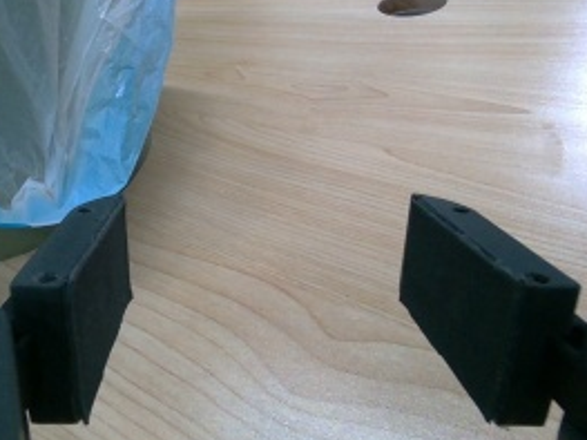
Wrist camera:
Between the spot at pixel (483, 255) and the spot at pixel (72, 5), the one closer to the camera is the spot at pixel (483, 255).
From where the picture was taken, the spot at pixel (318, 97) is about 29.7 cm away.
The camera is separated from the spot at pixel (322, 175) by 24.3 cm.
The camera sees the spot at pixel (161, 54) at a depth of 19.3 cm.
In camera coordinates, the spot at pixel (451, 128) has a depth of 25.7 cm.
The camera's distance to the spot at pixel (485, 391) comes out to 8.2 cm.
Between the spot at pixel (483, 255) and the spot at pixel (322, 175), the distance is 16.4 cm.
